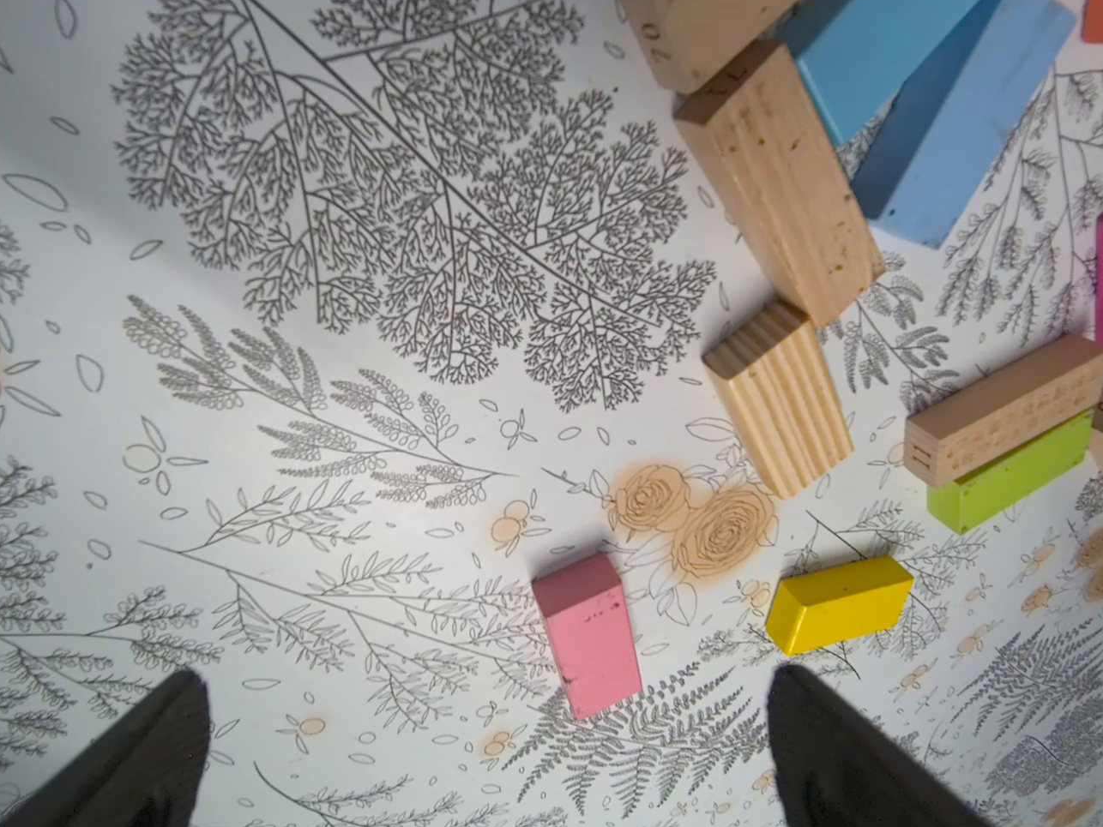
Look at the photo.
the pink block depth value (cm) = 20.0
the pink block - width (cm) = 2.9
